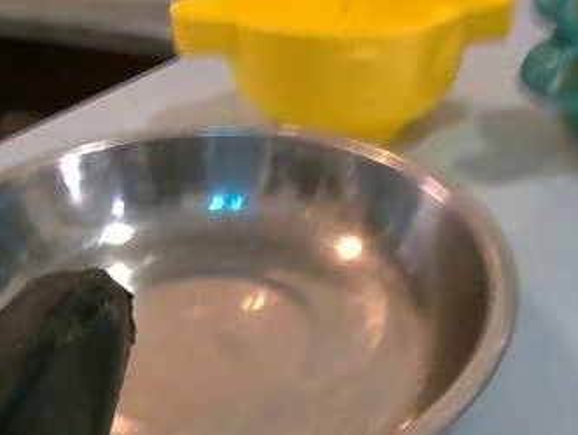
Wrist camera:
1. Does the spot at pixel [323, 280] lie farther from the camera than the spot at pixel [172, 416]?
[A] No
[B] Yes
B
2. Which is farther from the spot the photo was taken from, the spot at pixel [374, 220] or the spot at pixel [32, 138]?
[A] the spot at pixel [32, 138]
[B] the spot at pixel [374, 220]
A
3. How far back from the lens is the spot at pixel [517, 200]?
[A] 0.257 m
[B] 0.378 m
A
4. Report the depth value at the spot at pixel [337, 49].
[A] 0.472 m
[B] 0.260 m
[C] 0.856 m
B
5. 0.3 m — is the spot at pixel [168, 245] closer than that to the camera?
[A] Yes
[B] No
A
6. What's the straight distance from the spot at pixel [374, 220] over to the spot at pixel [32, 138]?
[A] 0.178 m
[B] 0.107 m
A
